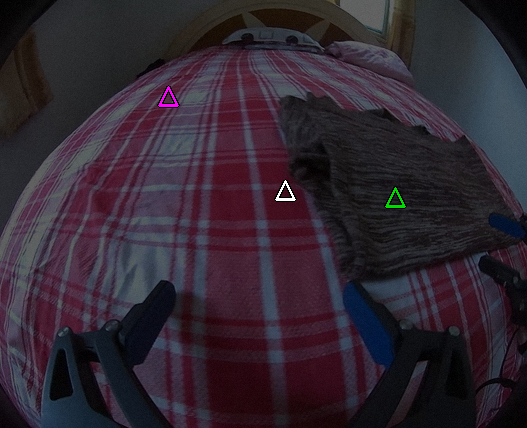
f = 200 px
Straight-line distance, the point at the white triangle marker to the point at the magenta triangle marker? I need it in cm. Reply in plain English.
Estimated: 35.0 cm.
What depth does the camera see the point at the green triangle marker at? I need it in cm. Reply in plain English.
Around 15.3 cm.
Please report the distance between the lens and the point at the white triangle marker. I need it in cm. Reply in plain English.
Approximately 16.2 cm.
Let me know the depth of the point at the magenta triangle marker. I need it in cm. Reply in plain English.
Somewhere near 32.3 cm.
